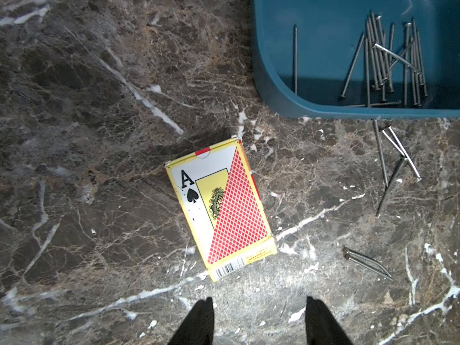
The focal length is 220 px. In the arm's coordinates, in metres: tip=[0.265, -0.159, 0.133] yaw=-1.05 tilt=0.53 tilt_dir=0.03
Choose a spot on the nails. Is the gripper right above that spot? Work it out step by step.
Nails: pixel (388, 62)
Going straight down, the gripper lands at: (231, 246)
Error right in the picture ~ 0.178 m
Error up in the picture ~ 0.178 m
Picture right, in the arm's axes = (cos(yaw), sin(yaw)) = (cos(-1.05), sin(-1.05)) = (0.498, -0.867)
Picture up, in the arm's axes = (-sin(yaw), cos(yaw)) = (0.867, 0.498)
Move = error right * picture right + error up * picture up = 0.178 * (0.498, -0.867) + 0.178 * (0.867, 0.498) = (0.243, -0.066) m
Goal = tip + move = (0.265, -0.159) + (0.243, -0.066) = (0.508, -0.225) m
Distance to move = sqrt(0.243**2 + (-0.066)**2) = 0.252 m
Lined up (within 0.02 m)? 0.252 >= 0.02, so no
